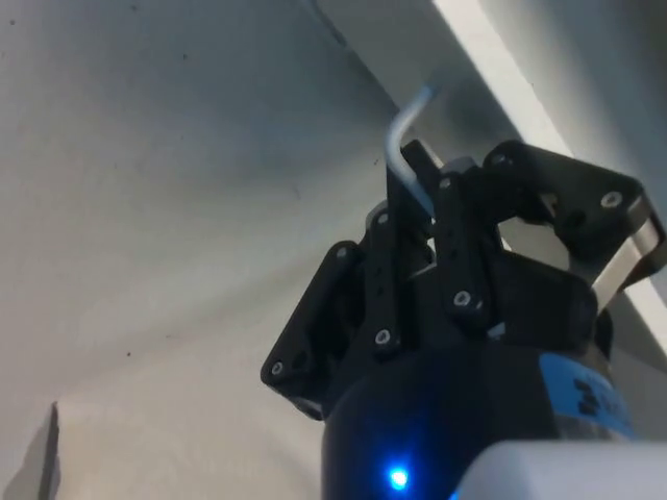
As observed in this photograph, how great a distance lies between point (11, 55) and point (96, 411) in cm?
29.4

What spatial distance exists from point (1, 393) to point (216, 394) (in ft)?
0.580

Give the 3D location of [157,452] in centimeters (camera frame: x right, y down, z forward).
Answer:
(-16.5, 17.7, 59.1)

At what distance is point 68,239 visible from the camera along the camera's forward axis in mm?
487

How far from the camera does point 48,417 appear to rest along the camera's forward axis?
1.751 feet

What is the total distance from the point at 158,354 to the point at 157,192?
0.146 metres

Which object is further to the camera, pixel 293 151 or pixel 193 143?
pixel 293 151

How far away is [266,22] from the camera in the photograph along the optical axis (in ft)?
1.601

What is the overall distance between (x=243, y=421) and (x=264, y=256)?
0.562 ft

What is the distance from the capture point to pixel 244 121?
1.670 ft

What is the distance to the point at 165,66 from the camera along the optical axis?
18.53 inches

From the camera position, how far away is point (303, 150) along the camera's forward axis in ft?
1.766

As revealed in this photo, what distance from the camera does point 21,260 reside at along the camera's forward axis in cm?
47.9

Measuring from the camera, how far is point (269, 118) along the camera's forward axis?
0.516 metres

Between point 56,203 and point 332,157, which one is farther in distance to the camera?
point 332,157

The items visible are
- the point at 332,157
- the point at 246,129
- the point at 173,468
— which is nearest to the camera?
the point at 246,129

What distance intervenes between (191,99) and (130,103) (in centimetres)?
4.4

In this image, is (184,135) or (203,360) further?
(203,360)

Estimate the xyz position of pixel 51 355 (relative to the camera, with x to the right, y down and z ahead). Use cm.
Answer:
(-22.9, 7.6, 51.6)

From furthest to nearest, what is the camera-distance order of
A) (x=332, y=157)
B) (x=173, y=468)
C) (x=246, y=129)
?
1. (x=173, y=468)
2. (x=332, y=157)
3. (x=246, y=129)

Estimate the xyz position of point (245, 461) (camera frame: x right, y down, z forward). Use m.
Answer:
(-0.090, 0.201, 0.636)

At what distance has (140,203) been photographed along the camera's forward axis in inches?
19.65

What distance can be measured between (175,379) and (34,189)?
204 millimetres
